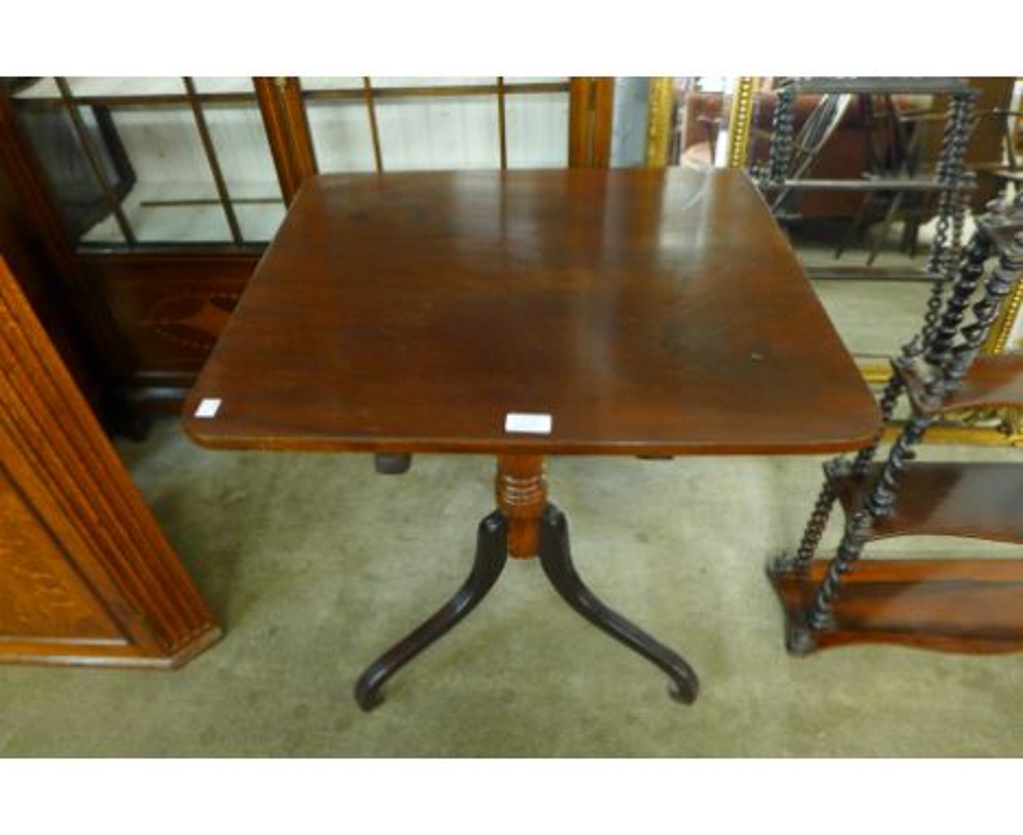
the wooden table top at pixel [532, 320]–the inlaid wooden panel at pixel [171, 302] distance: 3.2 ft
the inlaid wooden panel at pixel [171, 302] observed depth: 5.5 ft
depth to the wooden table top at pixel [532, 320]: 3.2 ft
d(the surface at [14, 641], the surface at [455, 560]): 2.5 ft
